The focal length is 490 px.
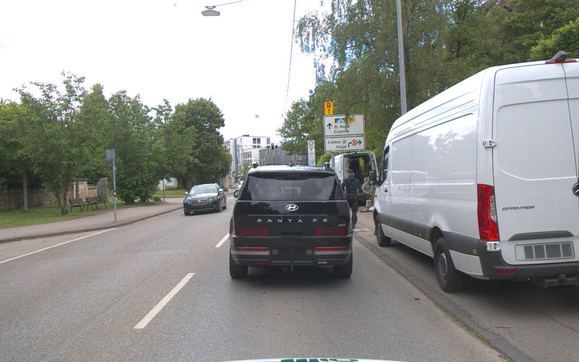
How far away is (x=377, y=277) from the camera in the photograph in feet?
25.1

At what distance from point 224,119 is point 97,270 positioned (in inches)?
2084

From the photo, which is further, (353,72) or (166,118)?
(166,118)

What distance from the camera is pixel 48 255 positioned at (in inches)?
450

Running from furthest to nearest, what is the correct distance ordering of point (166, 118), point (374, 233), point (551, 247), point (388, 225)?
point (166, 118), point (374, 233), point (388, 225), point (551, 247)

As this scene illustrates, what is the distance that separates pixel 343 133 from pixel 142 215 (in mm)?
10884

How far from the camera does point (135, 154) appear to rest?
33.0 metres

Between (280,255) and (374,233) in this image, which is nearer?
(280,255)

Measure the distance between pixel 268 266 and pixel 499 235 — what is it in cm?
363

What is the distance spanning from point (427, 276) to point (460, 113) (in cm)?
261

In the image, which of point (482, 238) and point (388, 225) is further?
point (388, 225)

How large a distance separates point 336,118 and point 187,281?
1777 centimetres

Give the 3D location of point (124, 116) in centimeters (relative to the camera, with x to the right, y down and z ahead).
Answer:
(-1100, -382, 3160)

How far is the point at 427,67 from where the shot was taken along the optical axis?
1916 centimetres

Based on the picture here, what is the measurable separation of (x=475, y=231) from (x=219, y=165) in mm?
58431

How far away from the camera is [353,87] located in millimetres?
23315

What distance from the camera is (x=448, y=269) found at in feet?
21.2

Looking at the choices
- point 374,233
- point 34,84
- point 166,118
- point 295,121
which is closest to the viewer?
point 374,233

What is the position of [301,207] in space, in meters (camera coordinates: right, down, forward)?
(0.09, 0.38, 6.51)

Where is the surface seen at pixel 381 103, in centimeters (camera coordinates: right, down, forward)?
(374, -301, 2075)

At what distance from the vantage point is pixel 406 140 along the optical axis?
8.46m

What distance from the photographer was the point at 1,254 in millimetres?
12326

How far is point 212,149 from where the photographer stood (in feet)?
194
